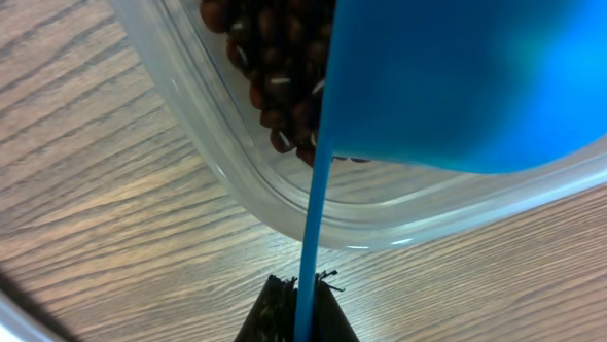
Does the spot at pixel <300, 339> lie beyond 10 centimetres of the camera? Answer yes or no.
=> no
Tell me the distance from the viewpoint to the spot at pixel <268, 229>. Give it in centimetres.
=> 17.0 centimetres or so.
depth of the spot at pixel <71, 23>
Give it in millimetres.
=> It's roughly 121 millimetres from the lens.
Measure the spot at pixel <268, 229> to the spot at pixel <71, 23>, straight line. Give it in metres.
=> 0.117 metres or so.
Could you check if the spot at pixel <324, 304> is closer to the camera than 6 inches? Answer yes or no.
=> yes
